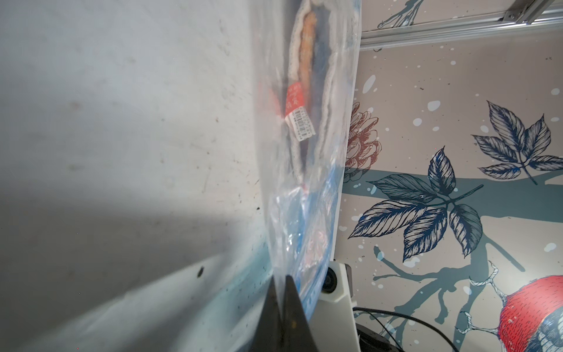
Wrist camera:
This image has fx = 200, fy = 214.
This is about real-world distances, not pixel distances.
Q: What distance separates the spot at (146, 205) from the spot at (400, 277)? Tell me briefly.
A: It's about 0.731 meters.
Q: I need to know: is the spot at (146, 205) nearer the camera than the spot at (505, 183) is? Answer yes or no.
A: yes
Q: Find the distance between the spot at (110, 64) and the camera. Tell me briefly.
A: Close to 0.044 meters.
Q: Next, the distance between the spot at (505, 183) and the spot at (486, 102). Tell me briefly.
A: 0.212 meters or so.
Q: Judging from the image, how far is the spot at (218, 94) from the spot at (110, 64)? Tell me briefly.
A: They're about 0.035 meters apart.
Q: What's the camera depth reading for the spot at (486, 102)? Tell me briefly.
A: Somewhere near 0.548 meters.
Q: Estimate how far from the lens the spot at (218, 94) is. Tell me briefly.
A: Roughly 0.075 meters from the viewpoint.
